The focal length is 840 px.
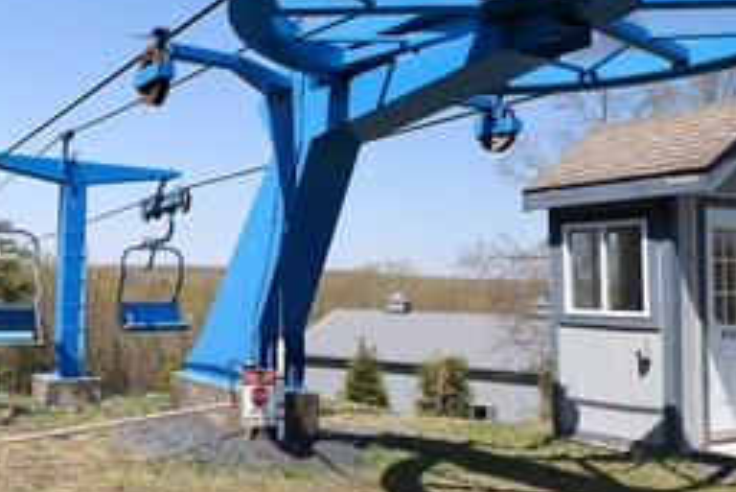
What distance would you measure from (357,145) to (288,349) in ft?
6.90

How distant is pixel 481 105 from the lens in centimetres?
841

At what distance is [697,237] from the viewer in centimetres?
894

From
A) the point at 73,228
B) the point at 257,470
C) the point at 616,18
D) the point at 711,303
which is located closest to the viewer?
the point at 616,18

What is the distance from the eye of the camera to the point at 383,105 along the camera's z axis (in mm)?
6643

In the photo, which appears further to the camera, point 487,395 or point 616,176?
point 487,395

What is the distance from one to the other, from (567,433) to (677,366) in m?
1.53

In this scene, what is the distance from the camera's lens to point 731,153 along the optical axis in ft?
28.4

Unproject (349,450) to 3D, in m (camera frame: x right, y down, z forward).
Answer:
(-0.23, 1.97, 8.18)

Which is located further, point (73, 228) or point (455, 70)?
point (73, 228)

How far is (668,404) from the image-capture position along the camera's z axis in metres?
8.83

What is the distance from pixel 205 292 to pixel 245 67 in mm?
38707

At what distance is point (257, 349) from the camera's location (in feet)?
26.8

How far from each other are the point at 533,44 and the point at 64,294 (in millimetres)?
8673

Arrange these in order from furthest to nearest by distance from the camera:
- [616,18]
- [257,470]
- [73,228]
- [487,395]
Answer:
1. [487,395]
2. [73,228]
3. [257,470]
4. [616,18]

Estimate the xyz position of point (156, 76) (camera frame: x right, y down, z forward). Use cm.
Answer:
(-188, -149, 722)

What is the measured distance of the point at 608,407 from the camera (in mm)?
9413

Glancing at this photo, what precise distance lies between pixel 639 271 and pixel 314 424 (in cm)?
368

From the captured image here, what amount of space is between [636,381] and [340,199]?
3.67m

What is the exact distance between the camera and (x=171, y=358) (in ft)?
107

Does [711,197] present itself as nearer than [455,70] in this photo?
No

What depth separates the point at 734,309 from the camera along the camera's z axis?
9.38 meters

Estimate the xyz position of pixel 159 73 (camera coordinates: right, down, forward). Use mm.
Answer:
(-1855, -1514, 7205)
